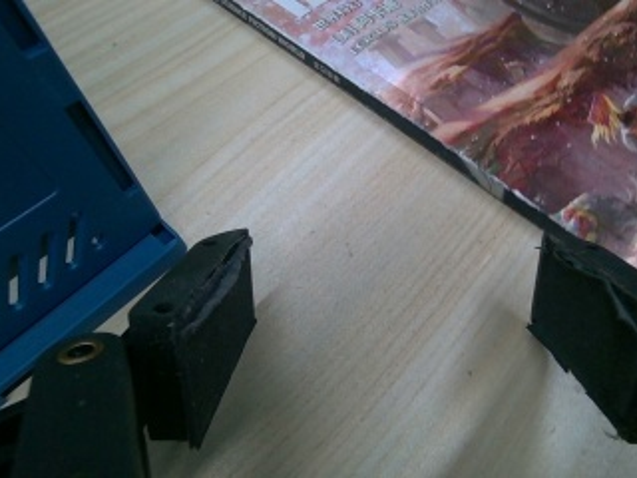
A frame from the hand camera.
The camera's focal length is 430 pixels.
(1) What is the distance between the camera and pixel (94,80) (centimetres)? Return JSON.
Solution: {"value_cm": 15.3}
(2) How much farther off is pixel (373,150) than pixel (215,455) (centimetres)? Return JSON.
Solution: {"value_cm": 3.9}
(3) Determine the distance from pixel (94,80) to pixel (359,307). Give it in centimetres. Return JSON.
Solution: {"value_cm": 12.0}
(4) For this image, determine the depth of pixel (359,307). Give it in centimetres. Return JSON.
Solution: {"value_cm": 10.7}
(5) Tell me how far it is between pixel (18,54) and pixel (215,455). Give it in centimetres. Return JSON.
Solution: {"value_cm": 8.1}
